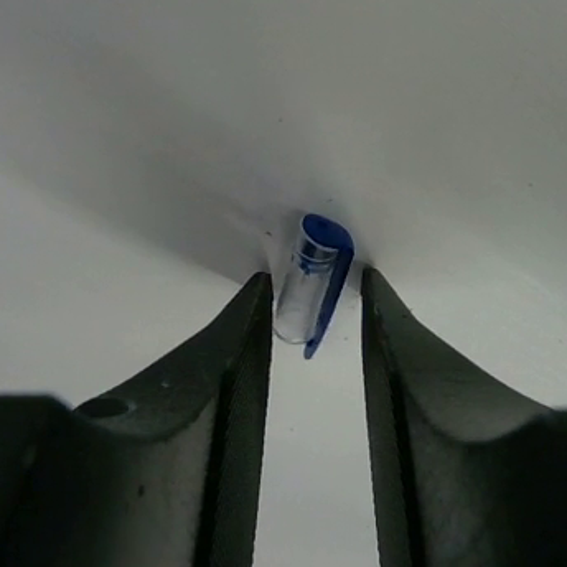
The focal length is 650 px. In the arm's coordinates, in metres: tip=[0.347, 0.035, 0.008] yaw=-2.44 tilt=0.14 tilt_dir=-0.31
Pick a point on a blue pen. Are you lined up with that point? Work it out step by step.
Blue pen: at (322, 254)
Going straight down, the gripper lands at: (312, 284)
Error right in the image ≈ 0.002 m
Error up in the image ≈ 0.014 m
Image right, in the arm's axes = (cos(yaw), sin(yaw)) = (cos(-2.44), sin(-2.44)) = (-0.764, -0.645)
Image up, in the arm's axes = (-sin(yaw), cos(yaw)) = (0.645, -0.764)
Move = error right * image right + error up * image up = 0.002 * (-0.764, -0.645) + 0.014 * (0.645, -0.764) = (0.008, -0.012) m
Target = tip + move = (0.347, 0.035) + (0.008, -0.012) = (0.355, 0.023) m
Distance to move = sqrt(0.008^2 + (-0.012)^2) = 0.014 m
Lined up (within 0.02 m)? 0.014 < 0.02, so yes
